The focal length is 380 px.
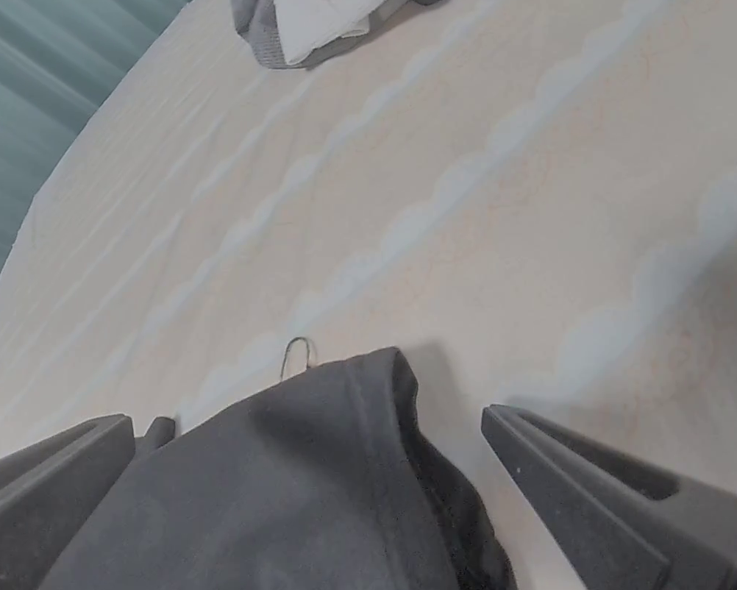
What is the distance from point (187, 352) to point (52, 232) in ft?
2.074

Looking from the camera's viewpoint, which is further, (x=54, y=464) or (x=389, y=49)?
(x=389, y=49)

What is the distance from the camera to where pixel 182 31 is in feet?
2.053

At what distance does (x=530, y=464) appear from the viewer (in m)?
0.081

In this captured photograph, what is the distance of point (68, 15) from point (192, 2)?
0.617 m

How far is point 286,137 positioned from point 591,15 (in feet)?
0.582

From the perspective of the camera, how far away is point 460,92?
0.157 meters

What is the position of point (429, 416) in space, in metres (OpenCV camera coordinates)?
(0.020, 0.038, 0.121)

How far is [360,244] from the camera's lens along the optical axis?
0.520 feet

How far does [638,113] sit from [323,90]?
0.175m

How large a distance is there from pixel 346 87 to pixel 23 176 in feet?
6.394

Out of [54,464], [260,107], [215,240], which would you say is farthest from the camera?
[260,107]

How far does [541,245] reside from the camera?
0.119 meters

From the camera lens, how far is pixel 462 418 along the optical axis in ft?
0.378

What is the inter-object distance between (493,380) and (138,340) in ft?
0.720

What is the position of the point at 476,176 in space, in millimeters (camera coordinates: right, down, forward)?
(42, -44, 140)

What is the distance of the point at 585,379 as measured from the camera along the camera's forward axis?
10.1cm

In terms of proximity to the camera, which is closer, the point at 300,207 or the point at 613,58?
the point at 613,58

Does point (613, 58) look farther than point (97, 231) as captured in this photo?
No

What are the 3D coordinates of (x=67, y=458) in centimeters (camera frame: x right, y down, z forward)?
(-5.8, 3.6, 6.0)

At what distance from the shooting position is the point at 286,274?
0.576 ft

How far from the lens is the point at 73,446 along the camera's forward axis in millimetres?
65

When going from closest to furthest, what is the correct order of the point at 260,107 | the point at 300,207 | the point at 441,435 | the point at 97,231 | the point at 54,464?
the point at 54,464 → the point at 441,435 → the point at 300,207 → the point at 260,107 → the point at 97,231
